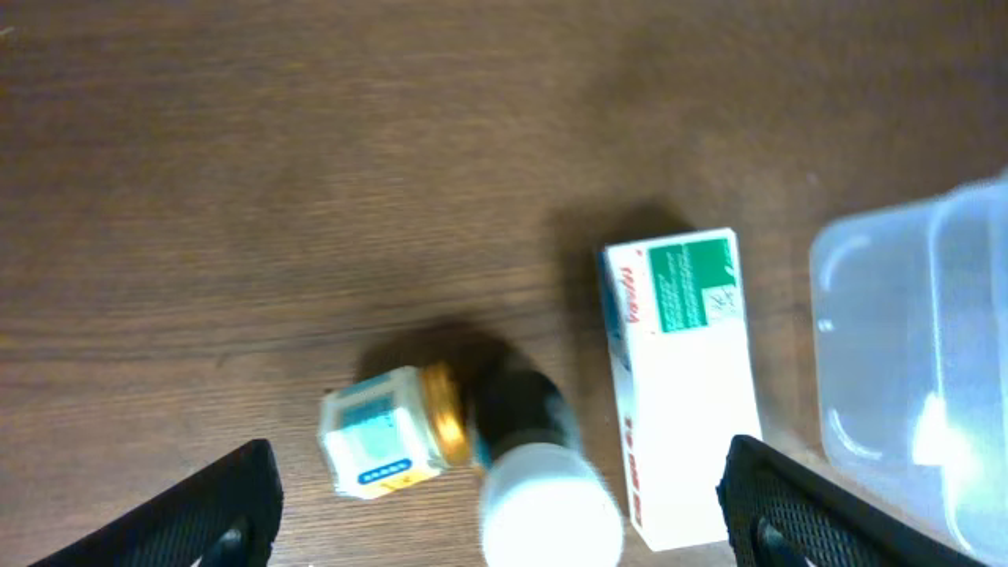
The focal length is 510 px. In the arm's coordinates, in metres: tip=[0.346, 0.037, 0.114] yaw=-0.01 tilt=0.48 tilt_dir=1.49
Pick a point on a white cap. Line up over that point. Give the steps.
White cap: pixel (552, 520)
Where the gripper would land: (494, 398)
Gap right in the image ≈ 0.011 m
Gap up in the image ≈ -0.016 m
Image right, in the arm's axes = (cos(yaw), sin(yaw)) = (cos(-0.01), sin(-0.01)) = (1.000, -0.010)
Image up, in the arm's axes = (-sin(yaw), cos(yaw)) = (0.010, 1.000)
Move = gap right * image right + gap up * image up = 0.011 * (1.000, -0.010) + (-0.016) * (0.010, 1.000) = (0.011, -0.016) m
Target = tip + move = (0.346, 0.037) + (0.011, -0.016) = (0.357, 0.021) m
Length of the move = sqrt(0.011^2 + (-0.016)^2) = 0.019 m
Lined up before the move (within 0.02 m)? 0.019 < 0.02, so yes
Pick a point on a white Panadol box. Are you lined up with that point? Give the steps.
White Panadol box: pixel (673, 304)
Where the gripper would land: (494, 398)
Gap right in the image ≈ 0.068 m
Gap up in the image ≈ 0.029 m
Image right, in the arm's axes = (cos(yaw), sin(yaw)) = (cos(-0.01), sin(-0.01)) = (1.000, -0.010)
Image up, in the arm's axes = (-sin(yaw), cos(yaw)) = (0.010, 1.000)
Move = gap right * image right + gap up * image up = 0.068 * (1.000, -0.010) + 0.029 * (0.010, 1.000) = (0.068, 0.028) m
Target = tip + move = (0.346, 0.037) + (0.068, 0.028) = (0.414, 0.065) m
Length of the move = sqrt(0.068^2 + 0.028^2) = 0.074 m
Lined up (within 0.02 m)? 0.074 >= 0.02, so no
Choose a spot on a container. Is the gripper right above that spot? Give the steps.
Container: pixel (911, 259)
Where the gripper would land: (494, 398)
Gap right in the image ≈ 0.142 m
Gap up in the image ≈ 0.046 m
Image right, in the arm's axes = (cos(yaw), sin(yaw)) = (cos(-0.01), sin(-0.01)) = (1.000, -0.010)
Image up, in the arm's axes = (-sin(yaw), cos(yaw)) = (0.010, 1.000)
Move = gap right * image right + gap up * image up = 0.142 * (1.000, -0.010) + 0.046 * (0.010, 1.000) = (0.142, 0.045) m
Target = tip + move = (0.346, 0.037) + (0.142, 0.045) = (0.488, 0.082) m
Length of the move = sqrt(0.142^2 + 0.045^2) = 0.149 m
Lined up (within 0.02 m)? 0.149 >= 0.02, so no
